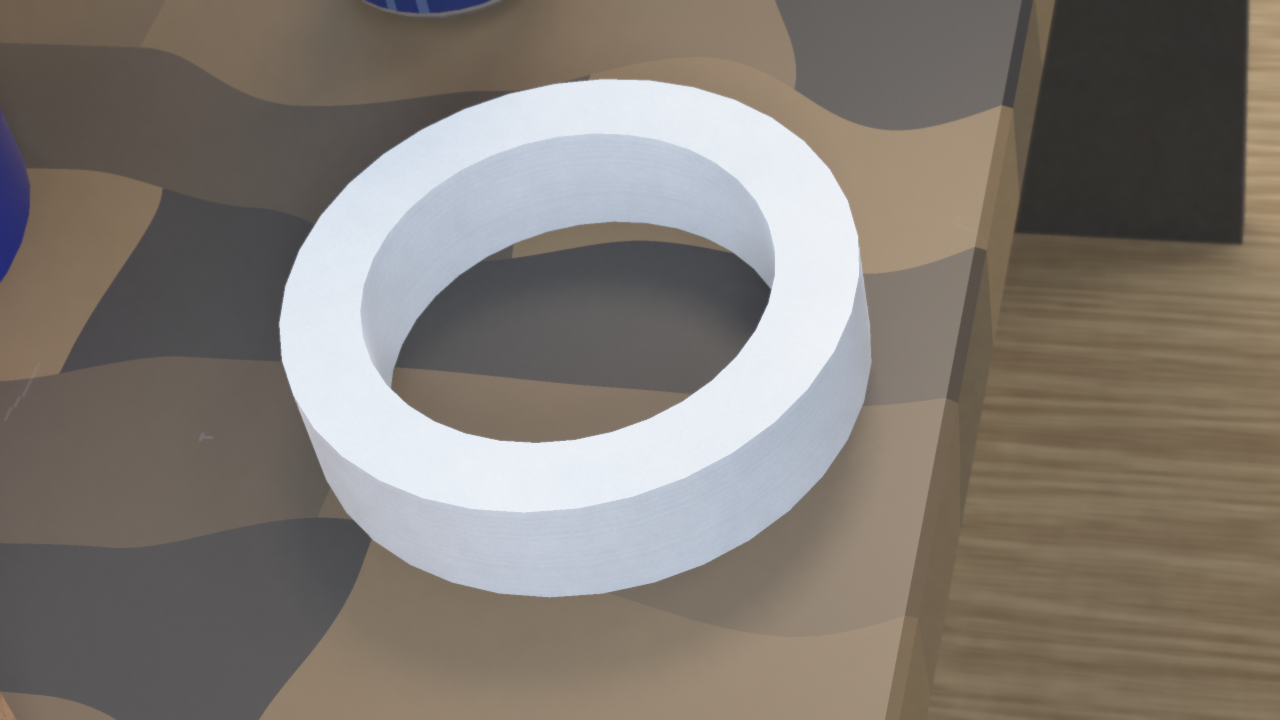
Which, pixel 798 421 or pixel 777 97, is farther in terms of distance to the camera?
pixel 777 97

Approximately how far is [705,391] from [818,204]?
1.86 inches

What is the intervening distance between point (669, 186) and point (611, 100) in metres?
0.020

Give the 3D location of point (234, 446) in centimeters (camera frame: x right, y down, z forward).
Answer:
(-7.6, 1.6, 49.3)

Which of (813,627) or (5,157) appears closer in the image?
(813,627)

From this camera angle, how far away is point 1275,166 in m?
1.426

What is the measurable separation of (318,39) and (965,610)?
0.756 meters

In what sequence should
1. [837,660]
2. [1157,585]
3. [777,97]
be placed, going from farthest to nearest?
[1157,585], [777,97], [837,660]

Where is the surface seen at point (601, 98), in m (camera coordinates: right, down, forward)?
(-0.007, -0.050, 0.505)

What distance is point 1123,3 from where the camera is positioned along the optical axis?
1284mm

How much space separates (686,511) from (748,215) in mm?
69

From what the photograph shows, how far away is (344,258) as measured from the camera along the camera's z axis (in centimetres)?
48.7

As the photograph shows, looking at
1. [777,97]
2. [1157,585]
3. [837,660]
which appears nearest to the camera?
[837,660]

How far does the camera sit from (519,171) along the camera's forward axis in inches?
19.86

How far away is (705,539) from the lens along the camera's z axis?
1.486 ft

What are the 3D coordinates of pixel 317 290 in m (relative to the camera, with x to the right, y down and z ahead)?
(-0.059, -0.013, 0.482)

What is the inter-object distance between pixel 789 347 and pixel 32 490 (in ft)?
0.484

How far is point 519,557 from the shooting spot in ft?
1.477

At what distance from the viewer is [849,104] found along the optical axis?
52.8 cm

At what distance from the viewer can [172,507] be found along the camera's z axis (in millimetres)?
485

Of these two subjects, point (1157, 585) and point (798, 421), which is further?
point (1157, 585)

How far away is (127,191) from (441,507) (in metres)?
0.137

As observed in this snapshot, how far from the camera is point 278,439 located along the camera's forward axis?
49.2cm
